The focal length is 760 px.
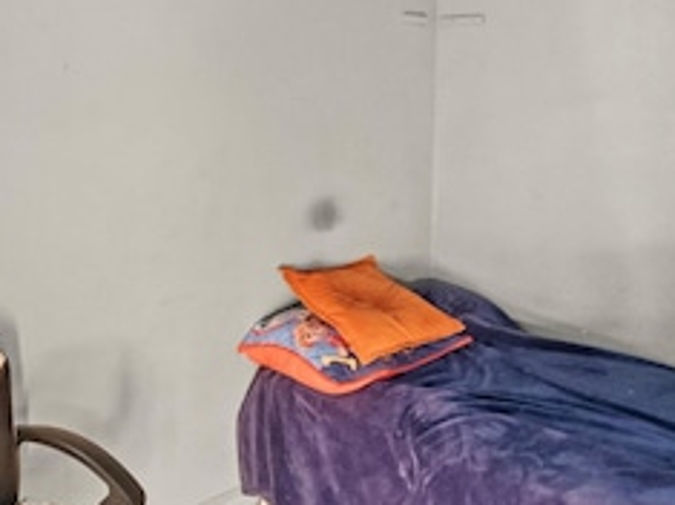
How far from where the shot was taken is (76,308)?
2.18 meters

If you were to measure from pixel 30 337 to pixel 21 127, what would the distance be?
1.83 feet

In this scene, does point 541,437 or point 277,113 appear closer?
point 541,437

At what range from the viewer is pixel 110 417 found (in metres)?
2.34

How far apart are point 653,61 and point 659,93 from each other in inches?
4.6

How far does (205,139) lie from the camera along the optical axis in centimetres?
242

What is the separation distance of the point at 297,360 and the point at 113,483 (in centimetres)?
82

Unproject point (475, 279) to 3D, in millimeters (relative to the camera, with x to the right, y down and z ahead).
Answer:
(588, 90, 3309)

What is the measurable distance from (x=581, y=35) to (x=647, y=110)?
0.38 m

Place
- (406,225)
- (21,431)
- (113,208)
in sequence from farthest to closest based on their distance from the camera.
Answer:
(406,225) > (113,208) > (21,431)

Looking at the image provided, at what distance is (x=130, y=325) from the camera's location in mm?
2333

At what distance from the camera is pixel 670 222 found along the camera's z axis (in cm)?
272

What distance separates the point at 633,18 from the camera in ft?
8.80

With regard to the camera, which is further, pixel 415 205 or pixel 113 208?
pixel 415 205

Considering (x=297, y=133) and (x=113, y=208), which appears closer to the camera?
(x=113, y=208)

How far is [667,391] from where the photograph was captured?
2.41 m

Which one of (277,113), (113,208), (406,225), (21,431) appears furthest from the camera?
(406,225)

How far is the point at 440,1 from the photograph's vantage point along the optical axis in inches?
126

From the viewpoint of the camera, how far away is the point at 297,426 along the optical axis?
2507mm

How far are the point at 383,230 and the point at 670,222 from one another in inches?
43.1

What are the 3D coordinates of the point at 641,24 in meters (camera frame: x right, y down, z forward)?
(1.11, -0.84, 2.67)

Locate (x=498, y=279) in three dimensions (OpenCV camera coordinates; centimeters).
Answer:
(67, 9, 323)

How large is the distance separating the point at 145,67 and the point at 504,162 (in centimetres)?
157
